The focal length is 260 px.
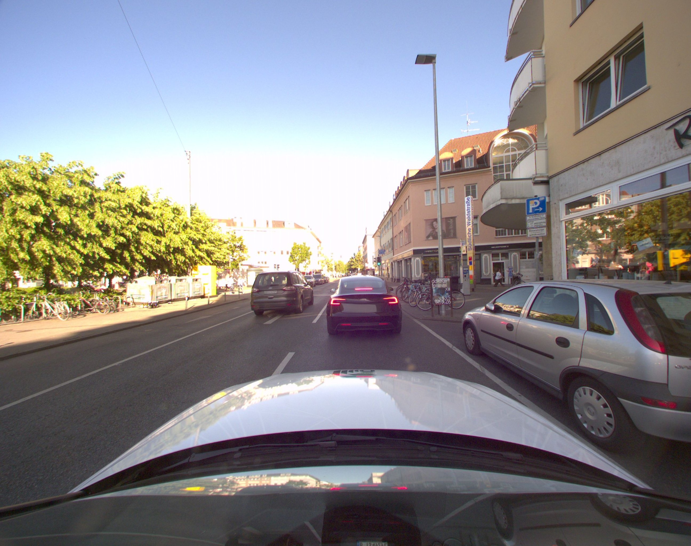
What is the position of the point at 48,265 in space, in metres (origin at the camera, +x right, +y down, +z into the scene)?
(-12.09, -0.24, 10.34)

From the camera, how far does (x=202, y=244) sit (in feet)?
64.7

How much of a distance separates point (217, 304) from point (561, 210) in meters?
16.8

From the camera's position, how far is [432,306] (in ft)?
32.7

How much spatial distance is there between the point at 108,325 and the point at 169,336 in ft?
14.2

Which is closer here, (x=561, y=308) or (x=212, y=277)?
(x=561, y=308)

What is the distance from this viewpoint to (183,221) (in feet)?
58.1

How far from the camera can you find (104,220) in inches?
480

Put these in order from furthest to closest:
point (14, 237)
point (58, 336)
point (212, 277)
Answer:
1. point (212, 277)
2. point (14, 237)
3. point (58, 336)

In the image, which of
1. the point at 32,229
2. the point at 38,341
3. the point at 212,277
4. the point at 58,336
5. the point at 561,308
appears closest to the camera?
the point at 561,308

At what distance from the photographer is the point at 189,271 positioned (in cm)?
1904

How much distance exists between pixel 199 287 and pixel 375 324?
1684cm

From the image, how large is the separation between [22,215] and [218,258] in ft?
40.6

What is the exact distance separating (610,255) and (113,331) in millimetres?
15102

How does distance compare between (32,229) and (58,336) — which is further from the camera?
(32,229)

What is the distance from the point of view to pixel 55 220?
1048 centimetres

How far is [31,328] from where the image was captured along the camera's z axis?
889 cm

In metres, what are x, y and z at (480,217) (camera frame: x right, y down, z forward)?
(5.45, -2.24, 10.82)

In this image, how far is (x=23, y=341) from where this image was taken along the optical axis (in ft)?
23.1

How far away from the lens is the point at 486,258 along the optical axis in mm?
24774

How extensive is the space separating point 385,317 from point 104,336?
27.6ft

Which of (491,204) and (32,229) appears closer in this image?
(491,204)

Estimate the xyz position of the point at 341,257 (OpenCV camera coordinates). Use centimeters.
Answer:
(-217, -339, 6493)
